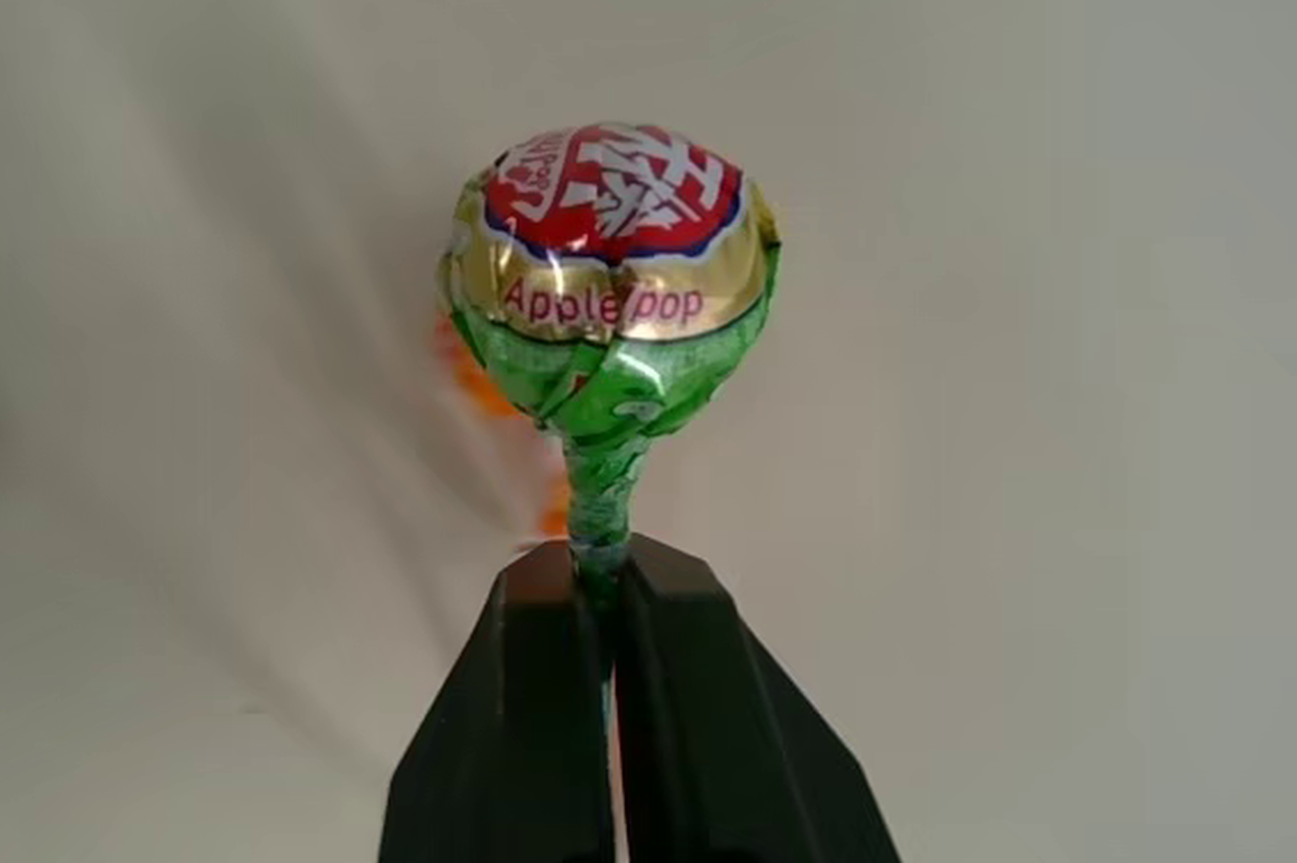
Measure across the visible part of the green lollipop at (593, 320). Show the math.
Real size ≈ 2.7 cm
Edge pixels: (453, 229), (711, 397)
Apparent size = sqrt((711 - 453)^2 + (397 - 229)^2) = 308 px
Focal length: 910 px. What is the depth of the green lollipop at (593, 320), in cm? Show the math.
Depth = focal length * real size / apparent size = 910 * 2.7 / 308 = 8.0 cm
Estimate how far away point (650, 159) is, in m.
0.08
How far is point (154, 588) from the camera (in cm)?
13.3
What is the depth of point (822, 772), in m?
0.07
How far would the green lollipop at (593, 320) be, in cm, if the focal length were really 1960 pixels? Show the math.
Depth = focal length * real size / apparent size = 1960 * 2.7 / 308 = 17.2 cm
